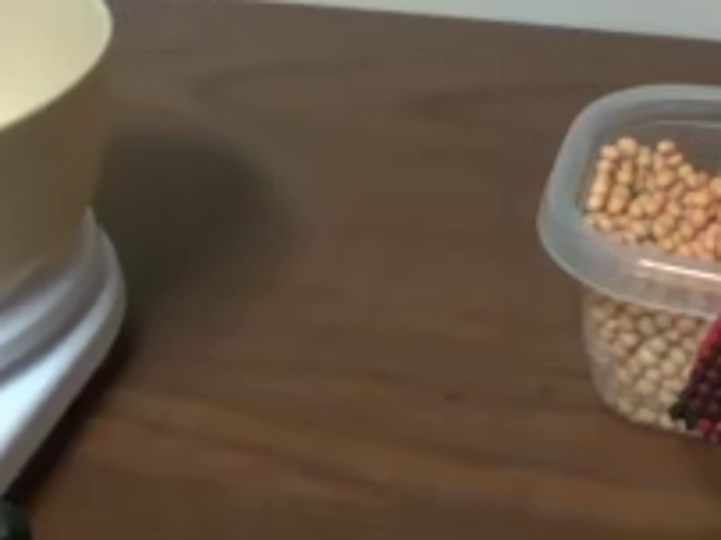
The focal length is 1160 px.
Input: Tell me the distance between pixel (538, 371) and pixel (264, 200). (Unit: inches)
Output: 5.9
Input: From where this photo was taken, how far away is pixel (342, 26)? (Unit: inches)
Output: 24.4
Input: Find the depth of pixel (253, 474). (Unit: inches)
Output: 13.8
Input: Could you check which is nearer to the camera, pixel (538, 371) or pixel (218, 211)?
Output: pixel (538, 371)
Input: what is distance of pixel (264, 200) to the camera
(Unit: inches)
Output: 18.8
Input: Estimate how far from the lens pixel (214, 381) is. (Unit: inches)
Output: 15.2
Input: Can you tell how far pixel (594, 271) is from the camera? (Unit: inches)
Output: 12.1
